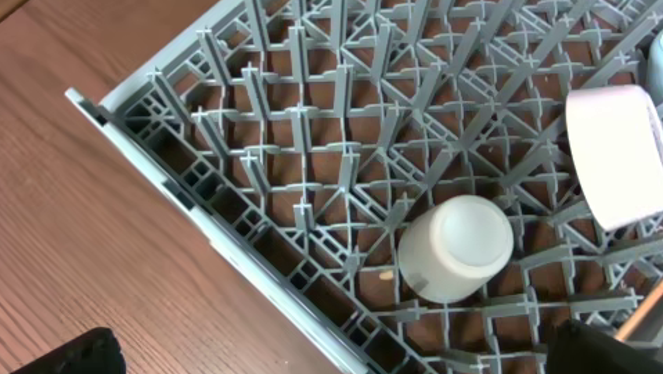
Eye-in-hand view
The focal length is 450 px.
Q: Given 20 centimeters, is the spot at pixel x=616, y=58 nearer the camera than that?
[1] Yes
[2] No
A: [2]
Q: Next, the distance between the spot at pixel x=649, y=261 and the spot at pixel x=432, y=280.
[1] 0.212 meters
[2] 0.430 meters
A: [1]
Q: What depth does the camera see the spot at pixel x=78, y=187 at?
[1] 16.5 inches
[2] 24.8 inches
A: [1]
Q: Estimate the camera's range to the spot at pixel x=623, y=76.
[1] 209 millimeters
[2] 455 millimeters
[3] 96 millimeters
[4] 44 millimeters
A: [2]
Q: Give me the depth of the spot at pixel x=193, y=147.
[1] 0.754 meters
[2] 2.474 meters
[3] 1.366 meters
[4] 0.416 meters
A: [4]
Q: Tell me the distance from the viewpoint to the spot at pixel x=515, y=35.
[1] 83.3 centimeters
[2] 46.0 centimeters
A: [2]
